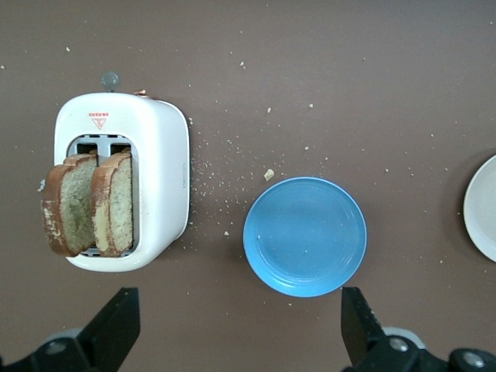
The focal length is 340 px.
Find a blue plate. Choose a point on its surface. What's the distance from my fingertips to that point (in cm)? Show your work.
Where the fingertips would meet: pixel (241, 294), depth ≈ 16.4 cm
Blue plate: pixel (304, 226), depth ≈ 56.6 cm
Ahead = object depth - fingertip depth = 56.6 - 16.4 = 40.2 cm
Right of the fingertips ≈ 7.9 cm
Down from the fingertips ≈ 4.0 cm
Total distance = sqrt(ahead^2 + right^2 + down^2) = sqrt(40.2^2 + 7.9^2 + 4.0^2) = 41.2 cm
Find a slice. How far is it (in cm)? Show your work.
Pixel: (66, 204)
Opposite edges: (67, 256), (69, 156)
Apparent span = sqrt((69 - 67)^2 + (256 - 156)^2) = 100 px
True span ≈ 10.6 cm
Distance from the camera = focal length * true span / apparent span = 340 * 10.6 / 100 = 36.0 cm
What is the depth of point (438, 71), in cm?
54.4
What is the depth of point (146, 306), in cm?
59.2
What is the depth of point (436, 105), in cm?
54.8
